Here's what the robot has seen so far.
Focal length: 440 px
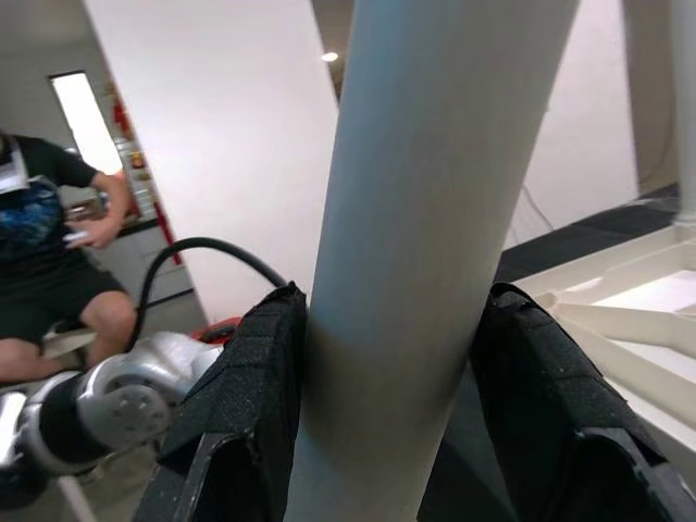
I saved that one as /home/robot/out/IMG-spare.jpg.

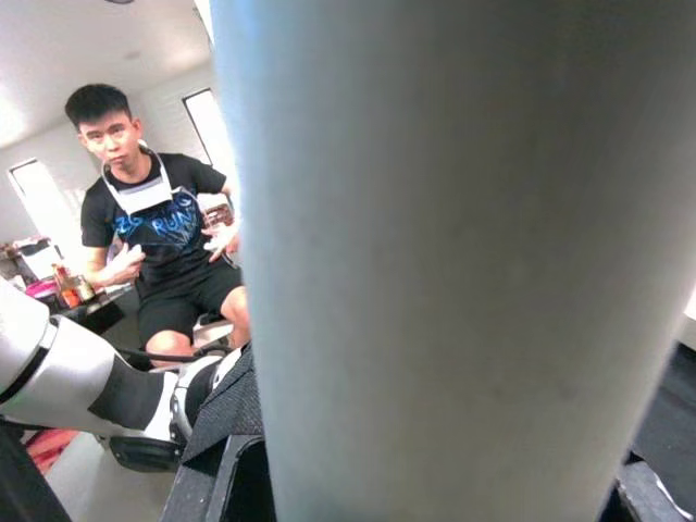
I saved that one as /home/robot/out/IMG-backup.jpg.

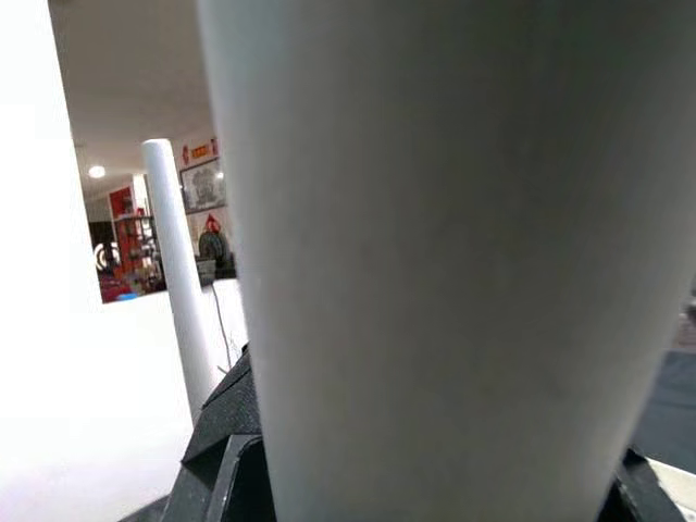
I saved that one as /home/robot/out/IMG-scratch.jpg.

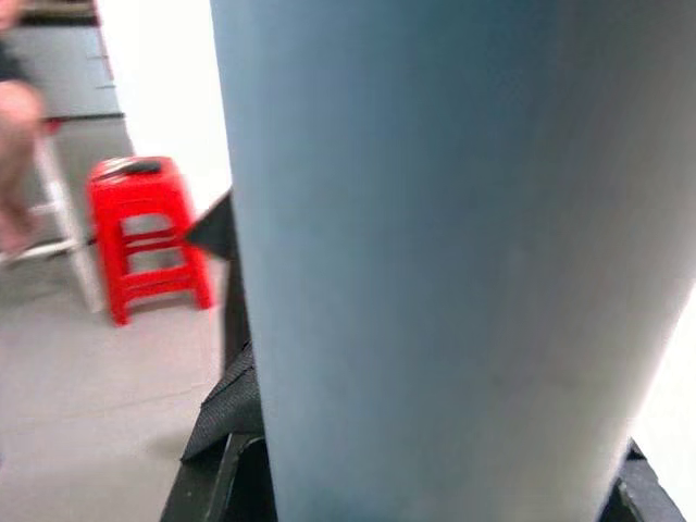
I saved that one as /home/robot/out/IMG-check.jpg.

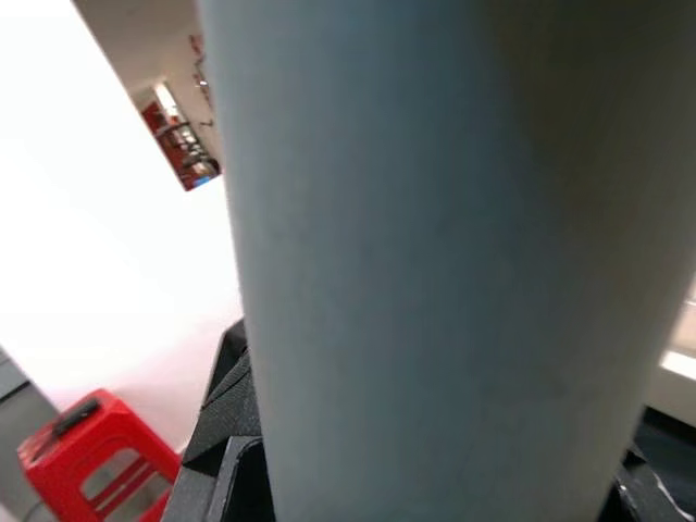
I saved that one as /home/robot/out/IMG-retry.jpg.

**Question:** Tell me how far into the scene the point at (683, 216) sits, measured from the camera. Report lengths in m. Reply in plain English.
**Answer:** 0.046 m from the camera.

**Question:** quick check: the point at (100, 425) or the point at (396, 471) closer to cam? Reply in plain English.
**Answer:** It looks like the point at (396, 471) is nearer.

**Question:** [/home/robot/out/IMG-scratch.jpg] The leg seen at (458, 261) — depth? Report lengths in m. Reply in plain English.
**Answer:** The depth is 0.041 m.

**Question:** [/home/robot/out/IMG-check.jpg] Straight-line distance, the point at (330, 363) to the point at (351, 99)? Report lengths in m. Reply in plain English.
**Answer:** About 0.030 m apart.

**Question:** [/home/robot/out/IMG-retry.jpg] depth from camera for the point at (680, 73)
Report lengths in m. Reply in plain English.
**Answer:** Roughly 0.038 m.

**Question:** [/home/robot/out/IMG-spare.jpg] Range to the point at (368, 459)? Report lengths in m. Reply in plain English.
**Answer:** 0.090 m, roughly.

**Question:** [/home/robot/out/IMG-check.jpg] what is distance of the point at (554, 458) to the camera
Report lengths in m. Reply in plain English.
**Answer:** The camera is 0.055 m from the point at (554, 458).

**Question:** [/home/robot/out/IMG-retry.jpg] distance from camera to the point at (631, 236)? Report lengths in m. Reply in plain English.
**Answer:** Around 0.043 m.

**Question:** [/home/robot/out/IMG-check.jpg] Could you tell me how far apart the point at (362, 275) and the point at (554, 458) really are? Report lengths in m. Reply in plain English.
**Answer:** Close to 0.035 m.

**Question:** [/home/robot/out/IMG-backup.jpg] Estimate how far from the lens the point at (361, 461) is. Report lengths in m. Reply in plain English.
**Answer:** Roughly 0.056 m.

